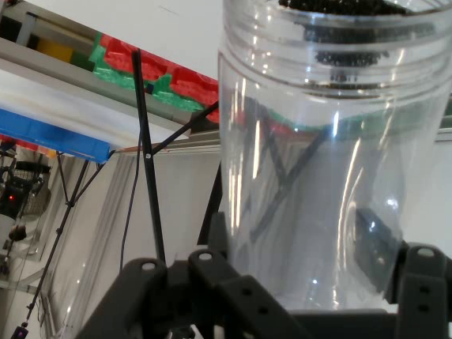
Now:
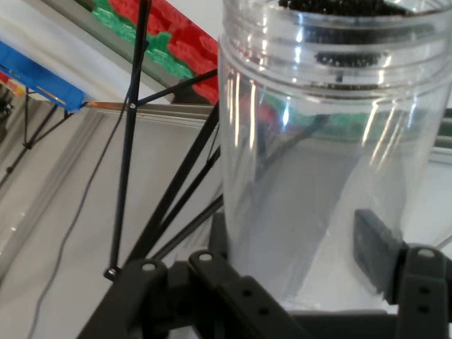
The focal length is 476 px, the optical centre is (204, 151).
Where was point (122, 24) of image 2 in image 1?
[123, 77]
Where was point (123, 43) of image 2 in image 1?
[129, 93]
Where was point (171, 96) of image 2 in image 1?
[189, 130]
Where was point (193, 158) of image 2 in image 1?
[218, 191]
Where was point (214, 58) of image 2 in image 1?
[216, 87]
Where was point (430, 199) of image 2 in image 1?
out of view
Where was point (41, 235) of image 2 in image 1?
[102, 287]
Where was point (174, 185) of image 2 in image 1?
[206, 222]
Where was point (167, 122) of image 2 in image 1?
[193, 152]
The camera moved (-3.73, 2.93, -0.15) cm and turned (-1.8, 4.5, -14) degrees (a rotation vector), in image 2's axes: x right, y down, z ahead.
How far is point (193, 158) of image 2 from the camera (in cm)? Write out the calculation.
Match in image 1: (218, 191)
Lens distortion: small
With the camera's turn undone = (218, 191) rotated by (1.8, -4.5, 14) degrees = (173, 174)
Shift in x = 173 - 193 = -20 px
Pixels from centre = 173 - 204 = -31 px
Depth = (focal length * move right - pixels from centre * move ahead) / shift = (476 * (-3.73) - (-31) * (-0.15)) / (-20) = (-1775.48 - 4.65) / (-20) = -1780.13 / (-20) = 89.0 cm
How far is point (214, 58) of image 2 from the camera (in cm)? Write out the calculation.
Match in image 1: (216, 87)
Lens distortion: small
With the camera's turn undone = (216, 87) rotated by (1.8, -4.5, 14) degrees = (196, 72)
Shift in x = 196 - 214 = -18 px
Pixels from centre = 196 - 204 = -8 px
Depth = (focal length * move right - pixels from centre * move ahead) / shift = (476 * (-3.73) - (-8) * (-0.15)) / (-18) = (-1775.48 - 1.2) / (-18) = -1776.68 / (-18) = 98.7 cm
